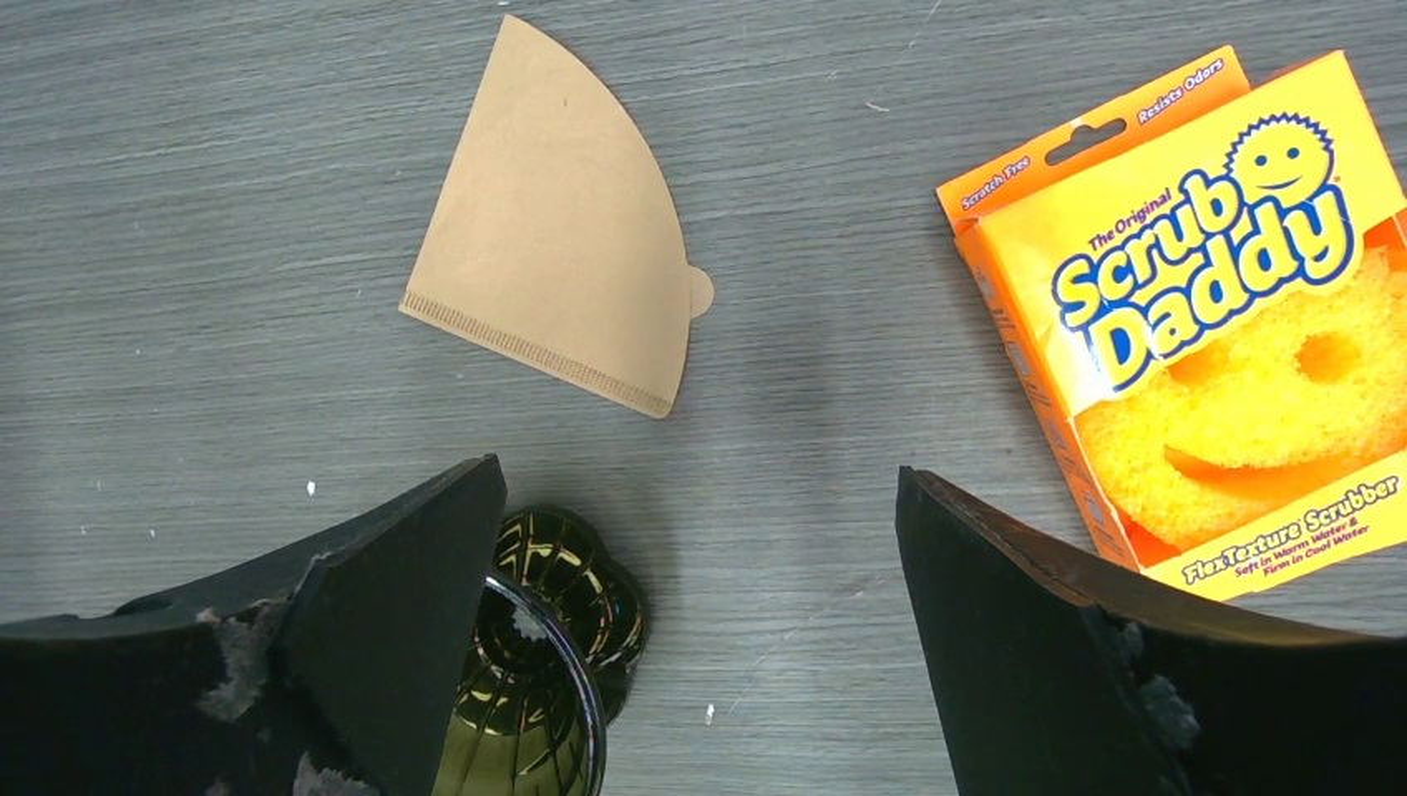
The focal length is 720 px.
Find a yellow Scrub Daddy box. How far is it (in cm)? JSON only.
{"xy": [1185, 256], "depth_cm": 20.1}
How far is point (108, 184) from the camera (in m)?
0.30
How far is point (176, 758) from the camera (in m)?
0.06
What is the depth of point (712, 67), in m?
0.26
